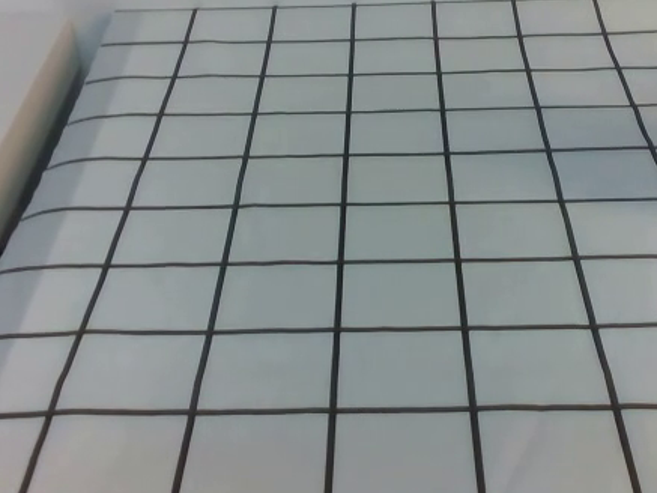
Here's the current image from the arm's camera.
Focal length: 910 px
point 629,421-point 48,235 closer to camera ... Point 629,421
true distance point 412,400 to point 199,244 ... 0.132 meters
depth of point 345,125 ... 0.482 meters
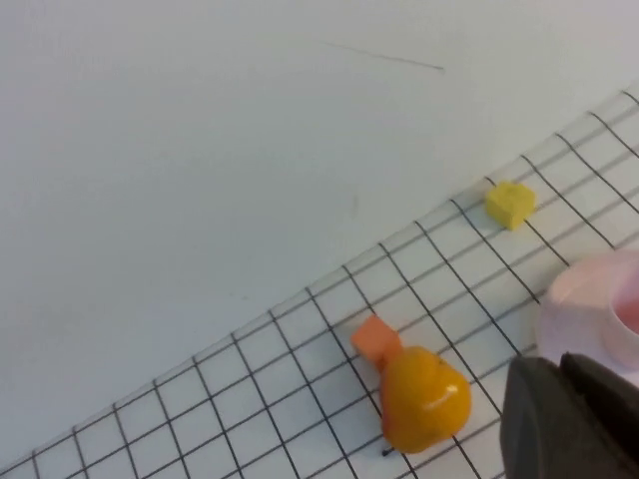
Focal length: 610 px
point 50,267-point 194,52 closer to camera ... Point 194,52
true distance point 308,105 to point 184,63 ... 0.119 meters
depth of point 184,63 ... 0.412 meters
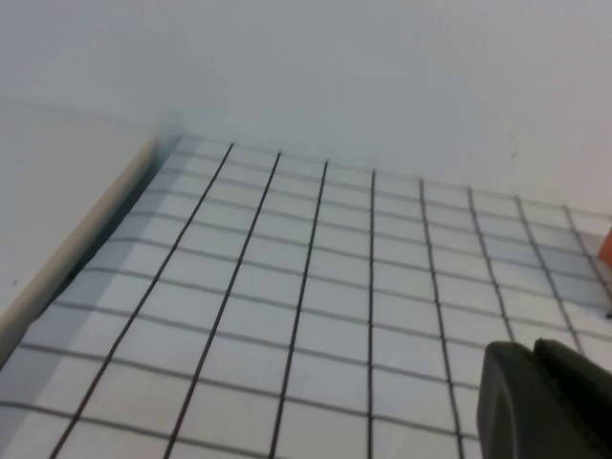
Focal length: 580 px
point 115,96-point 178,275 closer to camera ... Point 178,275
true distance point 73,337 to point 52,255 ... 0.086 meters
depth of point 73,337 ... 0.346 meters
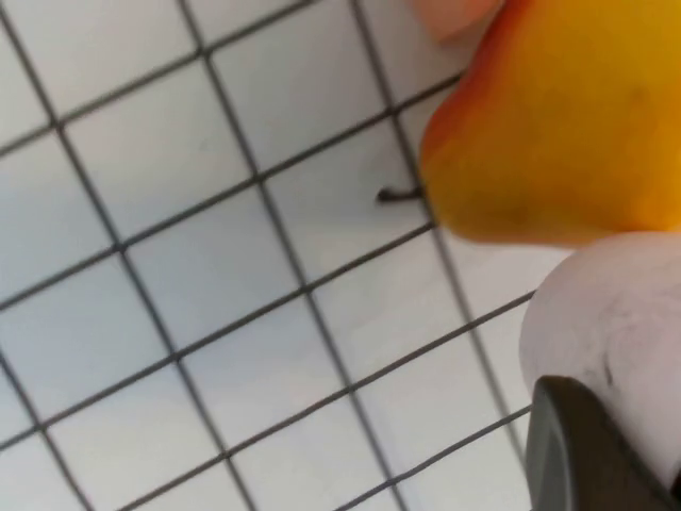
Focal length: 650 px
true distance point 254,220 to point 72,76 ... 0.080 meters
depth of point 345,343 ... 0.259 meters
